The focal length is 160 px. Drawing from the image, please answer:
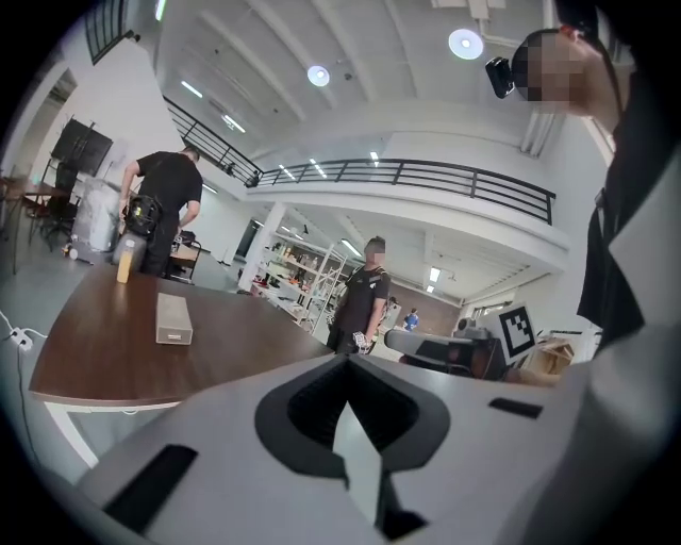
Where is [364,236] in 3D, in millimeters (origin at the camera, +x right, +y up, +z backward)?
(571, 1035, -4332)

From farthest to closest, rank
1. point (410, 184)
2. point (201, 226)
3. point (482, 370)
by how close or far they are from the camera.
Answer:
point (201, 226), point (410, 184), point (482, 370)

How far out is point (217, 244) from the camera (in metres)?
5.028

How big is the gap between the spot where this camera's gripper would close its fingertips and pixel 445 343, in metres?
0.132

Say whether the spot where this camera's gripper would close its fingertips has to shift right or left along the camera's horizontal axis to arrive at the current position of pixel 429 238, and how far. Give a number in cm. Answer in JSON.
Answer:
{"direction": "right", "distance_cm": 140.3}

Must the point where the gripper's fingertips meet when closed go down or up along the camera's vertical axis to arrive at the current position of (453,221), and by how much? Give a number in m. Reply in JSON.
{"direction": "up", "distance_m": 0.729}

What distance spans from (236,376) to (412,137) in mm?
4347

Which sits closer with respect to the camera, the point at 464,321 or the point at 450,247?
the point at 464,321

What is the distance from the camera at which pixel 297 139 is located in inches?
183.07

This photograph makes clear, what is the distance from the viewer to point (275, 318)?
997mm

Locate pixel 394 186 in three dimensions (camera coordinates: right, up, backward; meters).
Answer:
(0.755, 1.313, -2.177)

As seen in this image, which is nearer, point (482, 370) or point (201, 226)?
point (482, 370)

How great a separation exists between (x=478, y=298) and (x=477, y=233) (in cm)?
377.3

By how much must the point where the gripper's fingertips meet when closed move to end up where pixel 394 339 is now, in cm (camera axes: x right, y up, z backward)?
(5.7, -3.0, -8.4)

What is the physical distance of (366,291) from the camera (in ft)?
4.698

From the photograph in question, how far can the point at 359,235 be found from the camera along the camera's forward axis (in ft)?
13.391

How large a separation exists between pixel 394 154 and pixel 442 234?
1.970 meters

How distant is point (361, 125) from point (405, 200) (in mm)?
3201

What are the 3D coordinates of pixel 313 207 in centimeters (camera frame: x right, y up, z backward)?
(-59.8, 133.5, -301.5)

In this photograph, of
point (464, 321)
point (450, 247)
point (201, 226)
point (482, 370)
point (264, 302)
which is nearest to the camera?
point (482, 370)

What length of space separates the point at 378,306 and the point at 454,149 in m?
3.238

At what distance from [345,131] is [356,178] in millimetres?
2298

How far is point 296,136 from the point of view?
455.0 cm

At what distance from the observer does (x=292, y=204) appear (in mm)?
3357

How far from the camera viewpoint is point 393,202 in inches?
86.04

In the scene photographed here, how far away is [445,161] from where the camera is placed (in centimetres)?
220.3

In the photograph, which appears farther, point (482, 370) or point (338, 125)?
point (338, 125)
